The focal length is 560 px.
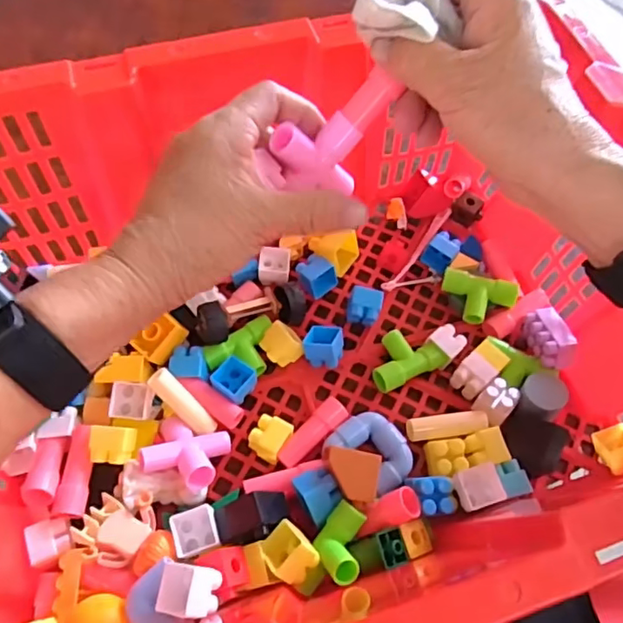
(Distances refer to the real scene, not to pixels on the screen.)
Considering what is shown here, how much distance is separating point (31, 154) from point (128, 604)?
27.8 centimetres

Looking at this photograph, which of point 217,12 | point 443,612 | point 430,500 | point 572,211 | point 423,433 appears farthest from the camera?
point 217,12

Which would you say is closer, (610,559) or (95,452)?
(610,559)

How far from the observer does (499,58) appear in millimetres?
231

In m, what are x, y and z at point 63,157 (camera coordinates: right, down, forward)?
(-0.164, -0.102, 0.376)

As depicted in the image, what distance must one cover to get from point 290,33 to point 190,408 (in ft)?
0.828

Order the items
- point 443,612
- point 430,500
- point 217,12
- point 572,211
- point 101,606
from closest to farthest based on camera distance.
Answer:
1. point 443,612
2. point 572,211
3. point 101,606
4. point 430,500
5. point 217,12

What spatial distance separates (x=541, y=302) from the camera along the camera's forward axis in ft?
1.436

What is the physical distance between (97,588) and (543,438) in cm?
29.4

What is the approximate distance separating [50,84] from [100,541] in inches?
10.61

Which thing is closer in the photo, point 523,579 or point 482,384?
point 523,579

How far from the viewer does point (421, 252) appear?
1.537 ft

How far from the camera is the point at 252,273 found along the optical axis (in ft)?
1.445

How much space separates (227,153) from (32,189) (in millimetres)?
202

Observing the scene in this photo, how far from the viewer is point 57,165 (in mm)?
380

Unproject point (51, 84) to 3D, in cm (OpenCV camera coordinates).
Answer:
(-15.3, -13.4, 33.7)

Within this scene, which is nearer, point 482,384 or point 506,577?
point 506,577

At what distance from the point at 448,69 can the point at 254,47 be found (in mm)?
166

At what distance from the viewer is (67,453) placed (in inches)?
14.25

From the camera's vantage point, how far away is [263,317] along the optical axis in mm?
424

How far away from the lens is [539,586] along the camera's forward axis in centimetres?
21.5

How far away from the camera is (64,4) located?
0.646 metres

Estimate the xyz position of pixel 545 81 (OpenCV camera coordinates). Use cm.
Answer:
(9.5, -9.4, 23.0)
